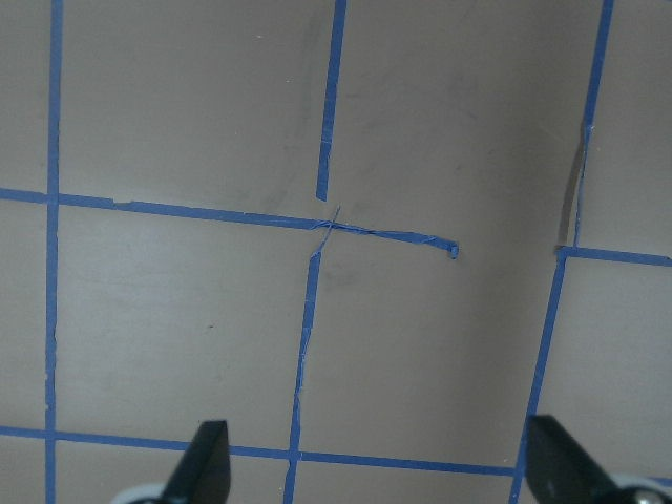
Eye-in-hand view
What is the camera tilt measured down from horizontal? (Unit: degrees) 80
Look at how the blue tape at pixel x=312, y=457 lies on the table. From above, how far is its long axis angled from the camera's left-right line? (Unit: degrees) 6
